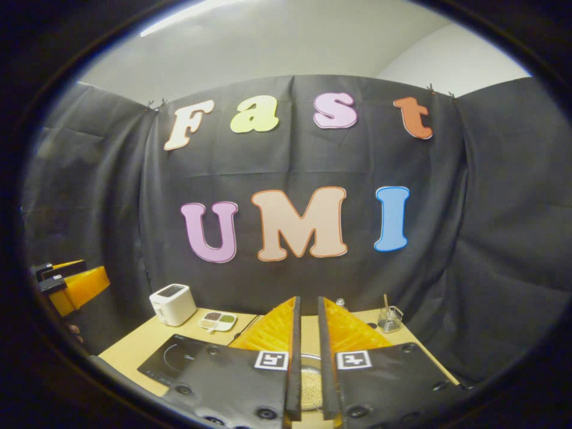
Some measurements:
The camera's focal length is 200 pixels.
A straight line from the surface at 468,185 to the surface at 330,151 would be 0.806 m long.
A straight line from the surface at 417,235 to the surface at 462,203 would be 0.369 m long.
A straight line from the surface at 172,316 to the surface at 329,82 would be 1.486 m long.
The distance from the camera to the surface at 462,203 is 0.706 m.
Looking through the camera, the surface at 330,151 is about 0.790 m away.
